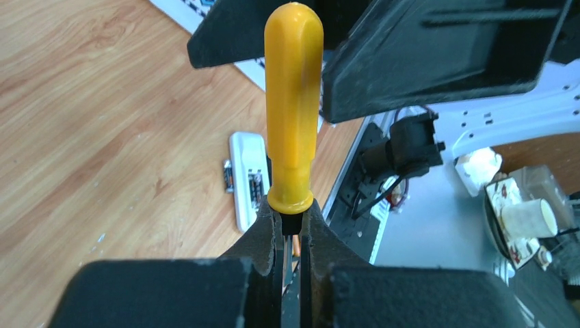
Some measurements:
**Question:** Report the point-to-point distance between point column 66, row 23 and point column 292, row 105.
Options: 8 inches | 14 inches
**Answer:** 14 inches

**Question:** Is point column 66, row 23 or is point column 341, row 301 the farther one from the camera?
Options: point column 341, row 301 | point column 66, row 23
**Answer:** point column 66, row 23

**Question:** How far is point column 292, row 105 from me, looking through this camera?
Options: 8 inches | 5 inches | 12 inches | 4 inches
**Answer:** 4 inches

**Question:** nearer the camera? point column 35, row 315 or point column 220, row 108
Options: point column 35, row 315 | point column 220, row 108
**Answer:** point column 35, row 315

